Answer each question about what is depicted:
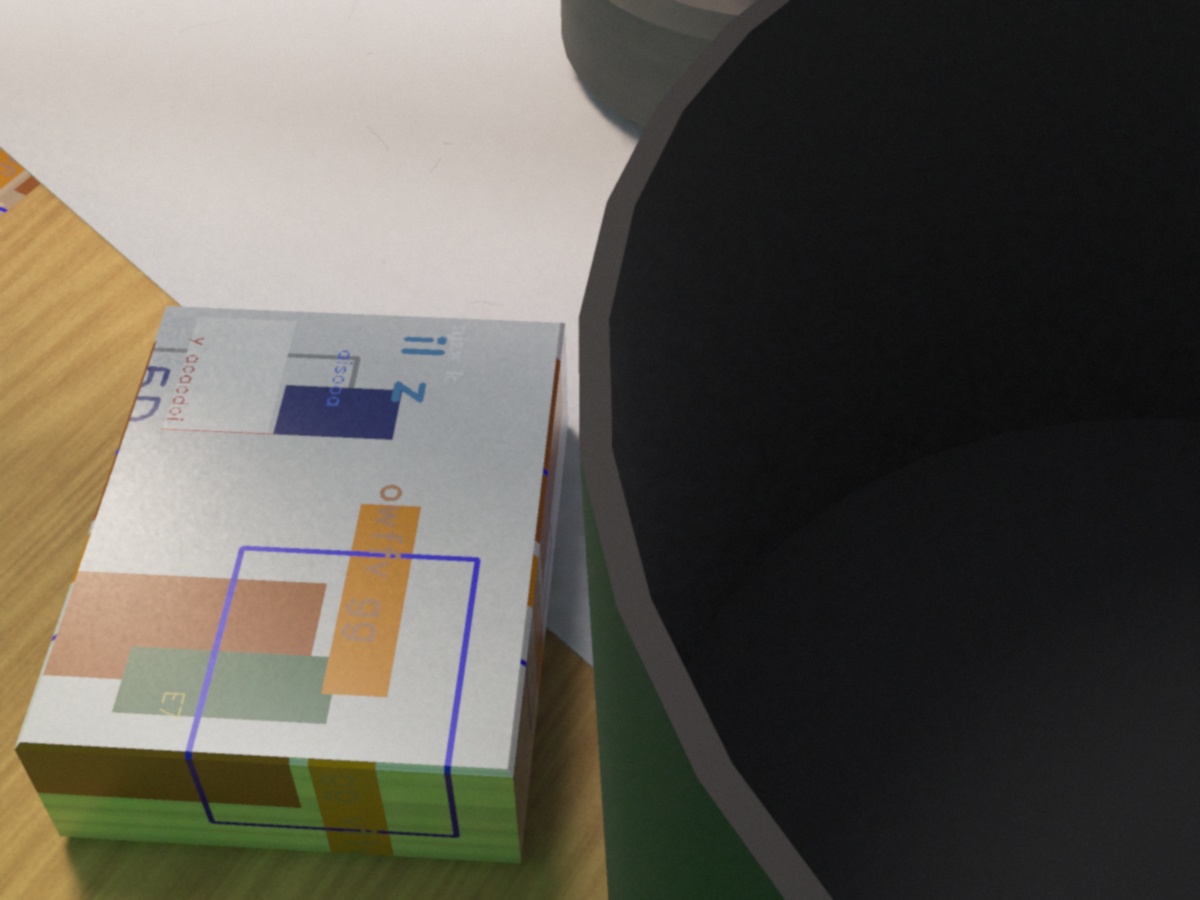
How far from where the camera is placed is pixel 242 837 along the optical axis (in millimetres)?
248

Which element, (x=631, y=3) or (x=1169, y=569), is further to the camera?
(x=631, y=3)

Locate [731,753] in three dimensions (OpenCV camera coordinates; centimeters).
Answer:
(2.0, 4.7, 25.6)

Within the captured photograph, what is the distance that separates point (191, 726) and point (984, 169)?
0.465ft

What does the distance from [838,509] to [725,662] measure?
0.038 metres

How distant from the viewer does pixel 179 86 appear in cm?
37.5

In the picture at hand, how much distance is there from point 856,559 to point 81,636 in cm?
12.6

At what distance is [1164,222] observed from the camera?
26.7 cm

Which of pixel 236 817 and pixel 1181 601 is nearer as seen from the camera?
pixel 236 817

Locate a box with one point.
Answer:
(313, 590)

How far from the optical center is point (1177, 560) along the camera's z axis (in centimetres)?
28.0

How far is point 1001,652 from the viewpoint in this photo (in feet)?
0.880

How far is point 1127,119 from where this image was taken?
25.1 centimetres

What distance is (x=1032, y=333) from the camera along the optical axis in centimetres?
28.1

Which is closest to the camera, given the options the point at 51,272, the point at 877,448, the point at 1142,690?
the point at 1142,690

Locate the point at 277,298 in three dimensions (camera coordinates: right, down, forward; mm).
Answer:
(-64, -30, 330)

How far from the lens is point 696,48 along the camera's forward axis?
1.103ft

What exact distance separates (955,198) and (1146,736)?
0.291ft
